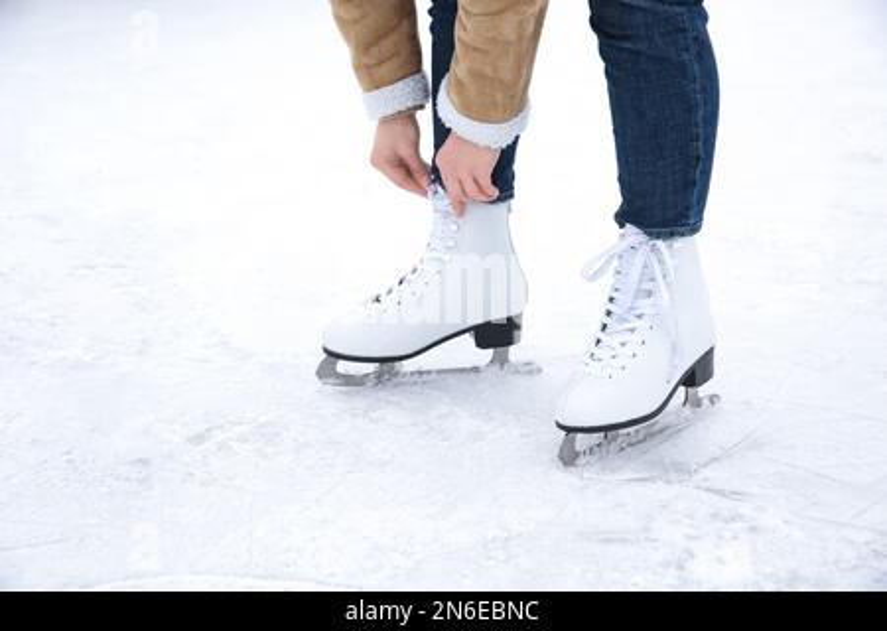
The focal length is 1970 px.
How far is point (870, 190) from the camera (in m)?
3.263
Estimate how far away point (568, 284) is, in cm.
285.6
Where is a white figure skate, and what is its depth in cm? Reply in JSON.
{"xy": [639, 346], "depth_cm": 226.6}
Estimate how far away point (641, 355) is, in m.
2.264
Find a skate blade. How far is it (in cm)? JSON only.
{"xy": [403, 375], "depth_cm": 250.1}
